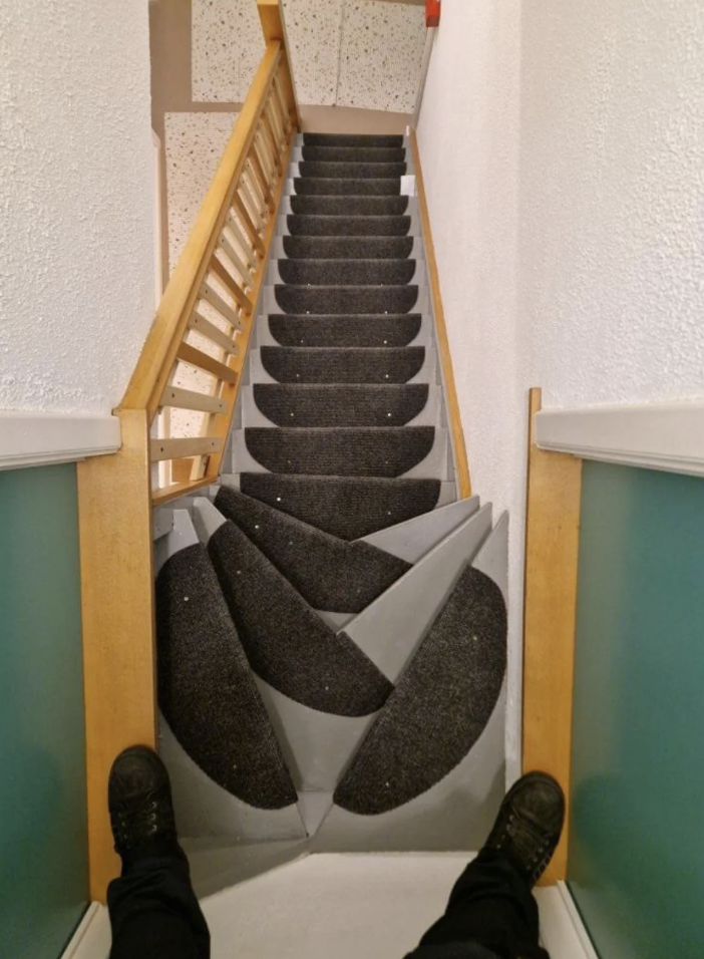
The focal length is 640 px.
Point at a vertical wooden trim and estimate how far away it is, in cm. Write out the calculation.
Position in the image: (548, 614)
Edge pixels: (540, 393), (548, 883)
Span in pixels = √((548 - 540)² + (883 - 393)²) = 490 px
Real span ≈ 104.8 cm
Distance from the camera = focal length · real span / span in pixels = 640 · 104.8 / 490 = 136.9 cm
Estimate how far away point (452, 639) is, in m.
1.502
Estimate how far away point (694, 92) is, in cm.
84.6
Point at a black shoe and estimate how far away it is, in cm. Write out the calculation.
Position in the image: (530, 824)
Edge pixels: (520, 873), (541, 772)
Span in pixels = √((541 - 520)² + (873 - 772)²) = 103 px
Real span ≈ 21.3 cm
Distance from the camera = focal length · real span / span in pixels = 640 · 21.3 / 103 = 132.3 cm
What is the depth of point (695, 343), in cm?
85.8
